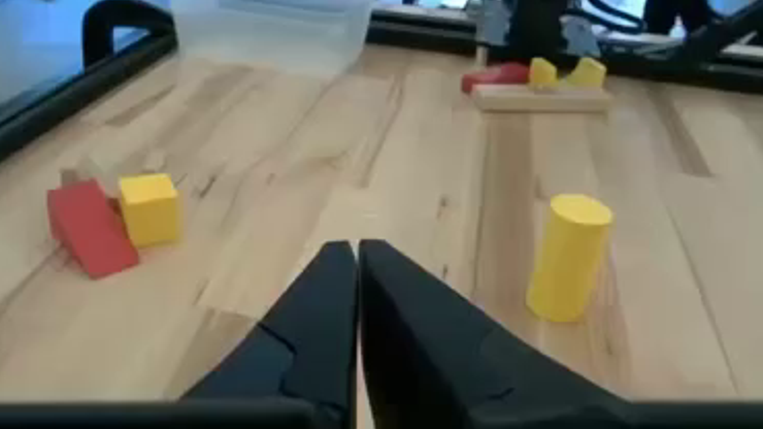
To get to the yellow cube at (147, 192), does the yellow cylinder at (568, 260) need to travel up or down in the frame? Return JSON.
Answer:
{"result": "up"}
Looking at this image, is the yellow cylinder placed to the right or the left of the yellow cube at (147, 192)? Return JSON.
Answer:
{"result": "right"}
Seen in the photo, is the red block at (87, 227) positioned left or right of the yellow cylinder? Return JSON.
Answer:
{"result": "left"}
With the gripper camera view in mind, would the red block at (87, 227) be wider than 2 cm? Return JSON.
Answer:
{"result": true}
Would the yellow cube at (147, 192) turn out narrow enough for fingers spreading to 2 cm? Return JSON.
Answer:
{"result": false}
